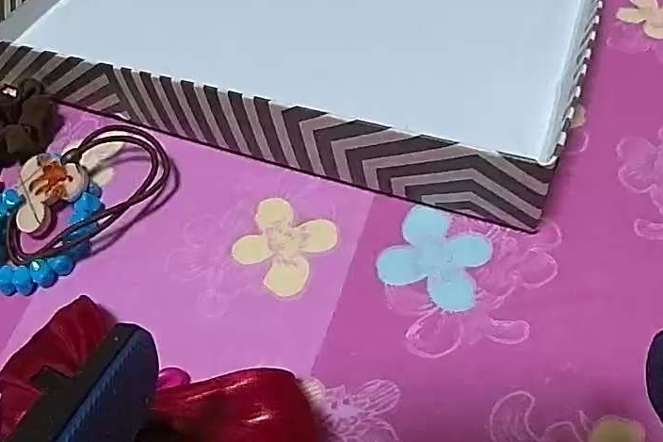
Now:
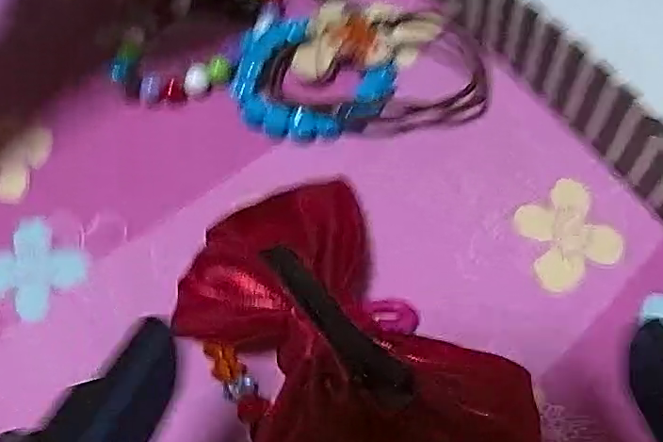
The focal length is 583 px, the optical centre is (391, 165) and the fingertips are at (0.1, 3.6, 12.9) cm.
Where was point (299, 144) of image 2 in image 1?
[47, 287]
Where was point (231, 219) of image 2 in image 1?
[6, 368]
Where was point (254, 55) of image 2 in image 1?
out of view
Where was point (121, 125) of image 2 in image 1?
out of view
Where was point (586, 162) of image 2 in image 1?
[277, 177]
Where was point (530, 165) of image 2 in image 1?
[231, 205]
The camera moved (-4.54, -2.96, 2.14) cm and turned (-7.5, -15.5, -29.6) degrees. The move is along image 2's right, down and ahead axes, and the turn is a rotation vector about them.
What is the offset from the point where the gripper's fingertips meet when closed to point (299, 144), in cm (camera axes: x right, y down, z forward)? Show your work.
In image 1: (47, 287)
Lens distortion: too large to triangulate
Depth by eye ≈ 20.3 cm
Right of the camera = (x - centre x) · depth / focal length = (299 - 391) · 20.3 / 583 = -3.2 cm
Down from the camera = (y - centre y) · depth / focal length = (144 - 165) · 20.3 / 583 = -0.7 cm
From the fingertips = (right, down, depth) - fingertips = (-3.2, -0.7, 20.3) - (0.1, 3.6, 12.9) = (-3.3, -4.3, 7.4) cm
Between the fingers? no
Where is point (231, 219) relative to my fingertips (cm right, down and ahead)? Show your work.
In image 1: (6, 368)
Lens distortion: noticeable, but triangulation still works here
With the camera's turn undone = (6, 368) rotated by (7.5, 15.5, 29.6) degrees = (178, 121)
Disparity in y = 121 - 219 = -98 px
Pixels from centre = 121 - 165 = -44 px
Depth = (focal length · move down - pixels from centre · move ahead) / disparity = (583 · (-2.96) - (-44) · 2.14) / (-98) = (-1725.68 - (-94.16)) / (-98) = -1631.52 / (-98) = 16.6 cm
Right of the camera = (x - centre x) · depth / focal length = (231 - 391) · 16.6 / 583 = -4.6 cm
Down from the camera = (y - centre y) · depth / focal length = (219 - 165) · 16.6 / 583 = 1.5 cm
From the fingertips = (right, down, depth) - fingertips = (-4.6, 1.5, 16.6) - (0.1, 3.6, 12.9) = (-4.7, -2.1, 3.7) cm
Between the fingers? no
